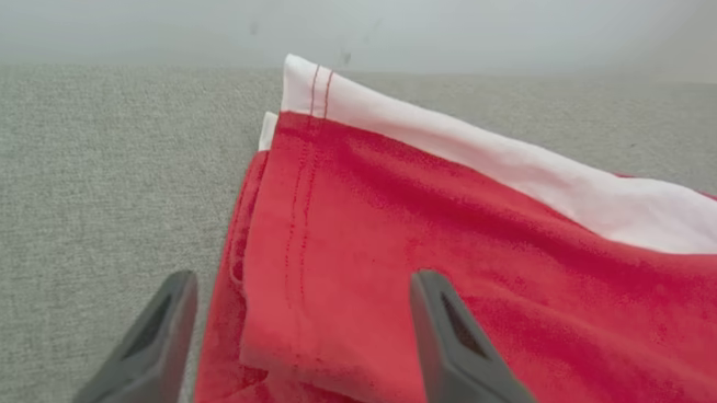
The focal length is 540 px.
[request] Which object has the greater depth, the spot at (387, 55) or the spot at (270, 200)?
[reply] the spot at (387, 55)
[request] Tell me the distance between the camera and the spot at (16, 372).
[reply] 12.0 centimeters
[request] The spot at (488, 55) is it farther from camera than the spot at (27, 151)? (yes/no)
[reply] yes
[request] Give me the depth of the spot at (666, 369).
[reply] 16.6 centimeters
